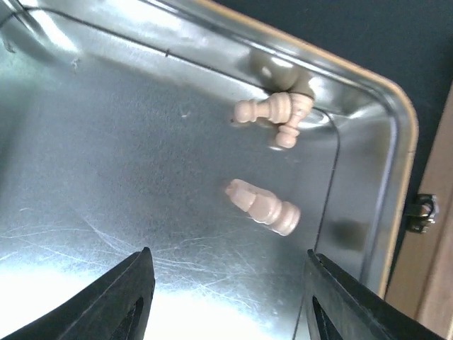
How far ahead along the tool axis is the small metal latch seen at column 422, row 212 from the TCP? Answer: 0.072 meters
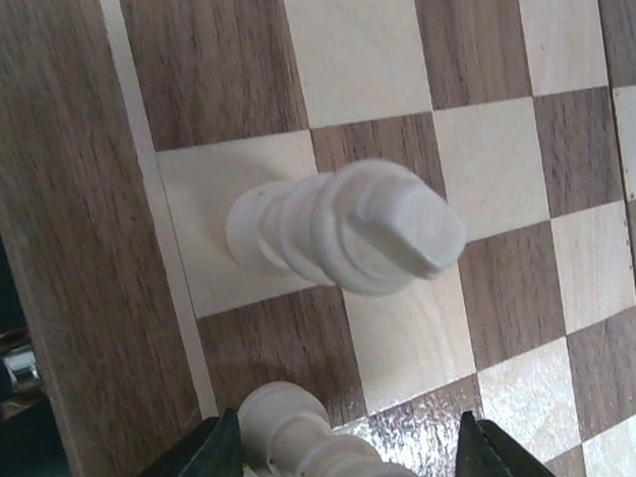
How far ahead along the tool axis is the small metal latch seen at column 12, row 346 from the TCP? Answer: 0.006 meters
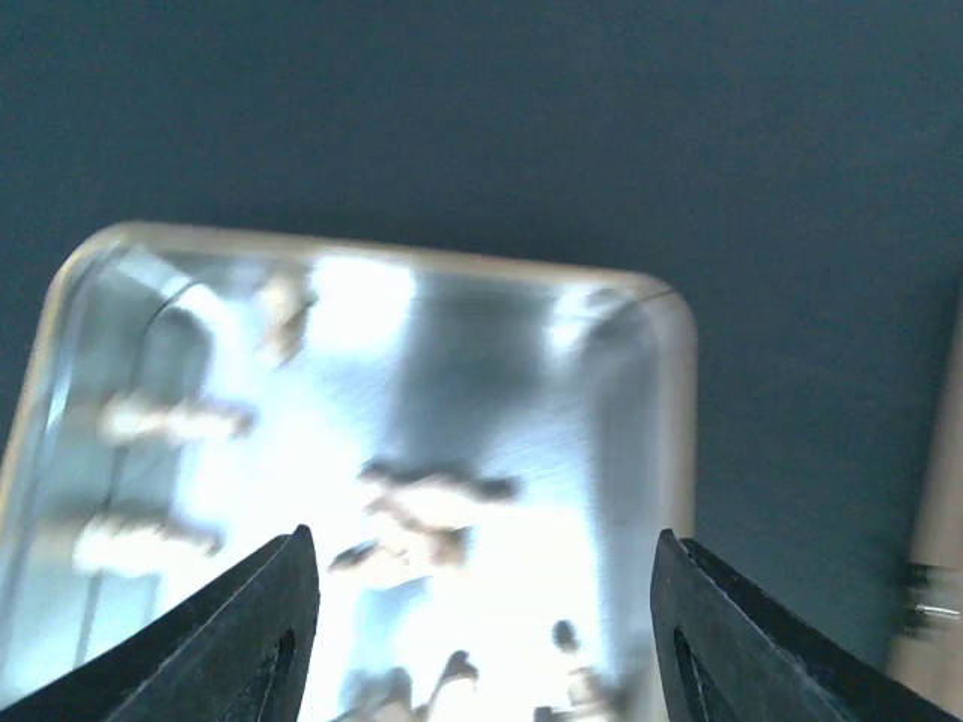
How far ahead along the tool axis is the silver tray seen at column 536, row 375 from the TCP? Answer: 0.129 meters
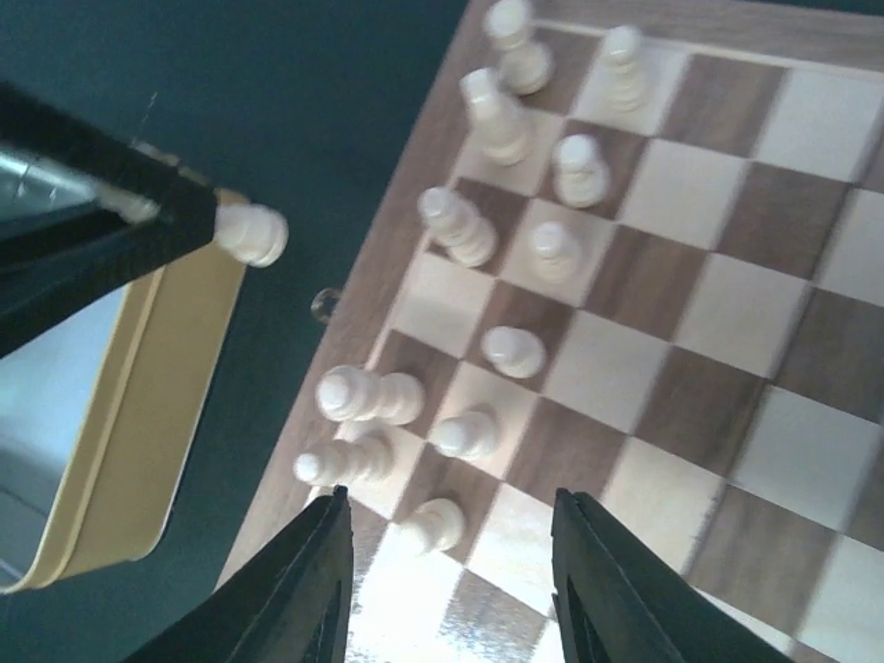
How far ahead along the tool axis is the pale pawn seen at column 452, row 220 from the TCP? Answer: 0.083 meters
